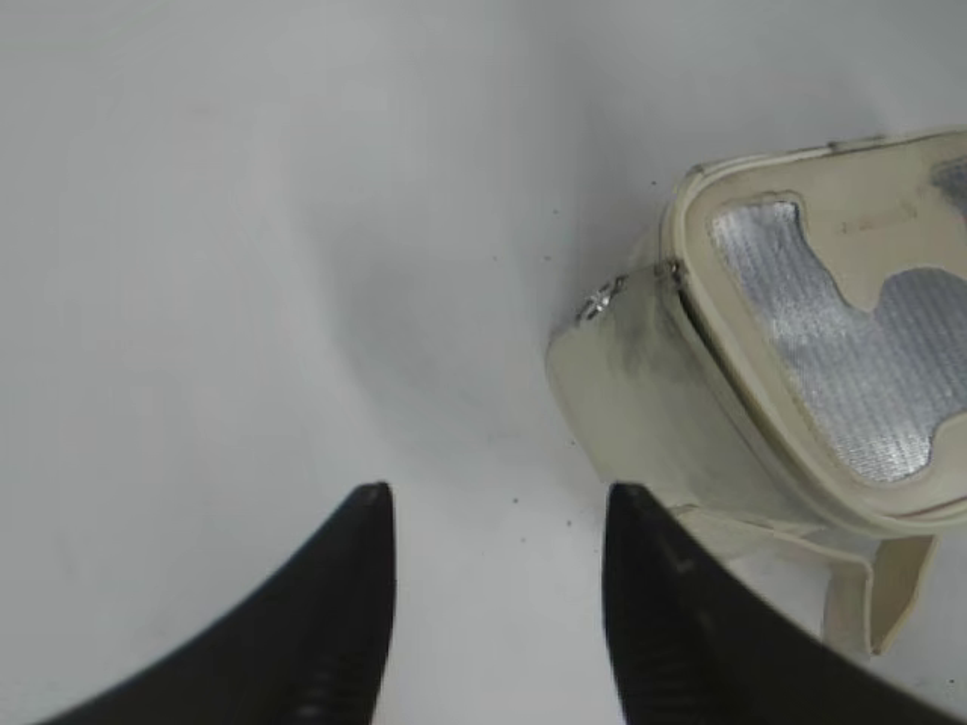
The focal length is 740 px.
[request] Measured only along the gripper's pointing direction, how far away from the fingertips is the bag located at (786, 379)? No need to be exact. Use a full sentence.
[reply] The forward offset of the bag located at (786, 379) from the gripper's fingertips along the gripper's pointing direction is 13 centimeters.
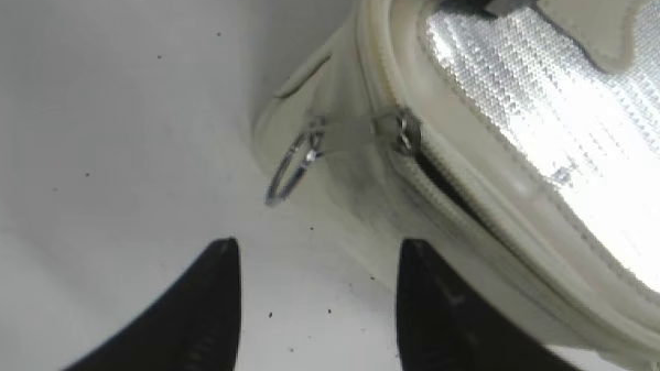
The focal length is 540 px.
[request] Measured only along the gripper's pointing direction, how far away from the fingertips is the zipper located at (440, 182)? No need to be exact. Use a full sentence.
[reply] The forward offset of the zipper located at (440, 182) from the gripper's fingertips along the gripper's pointing direction is 2 centimeters.
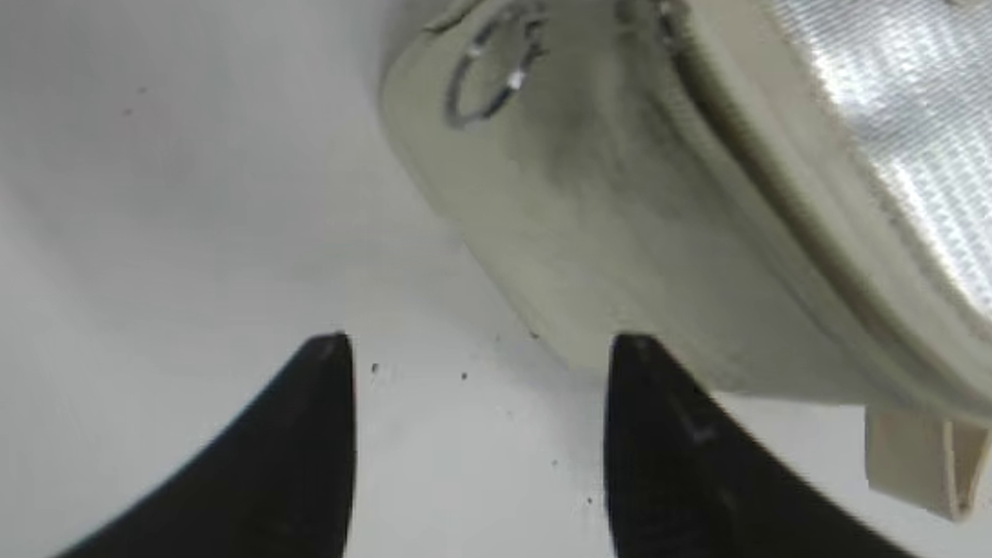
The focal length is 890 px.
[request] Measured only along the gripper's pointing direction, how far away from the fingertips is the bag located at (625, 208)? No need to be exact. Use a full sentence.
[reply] The forward offset of the bag located at (625, 208) from the gripper's fingertips along the gripper's pointing direction is 7 centimeters.
